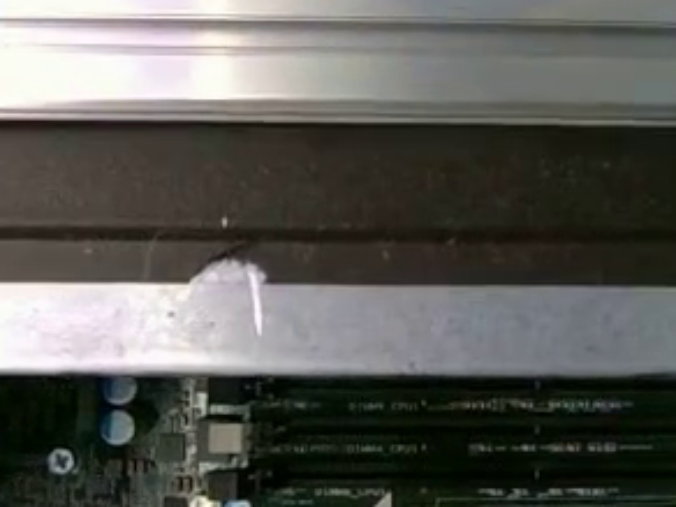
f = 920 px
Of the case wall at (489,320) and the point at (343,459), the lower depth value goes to the case wall at (489,320).
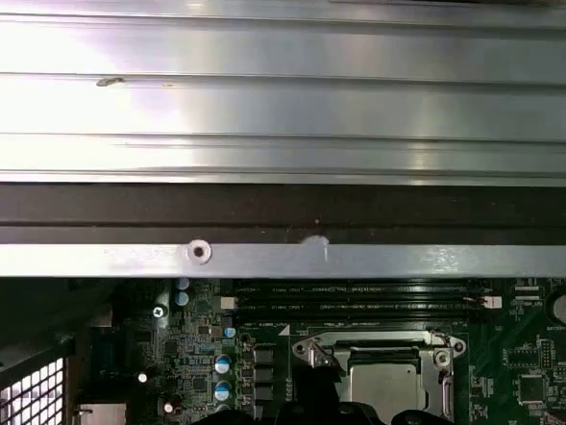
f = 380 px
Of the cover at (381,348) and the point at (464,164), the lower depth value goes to the cover at (381,348).
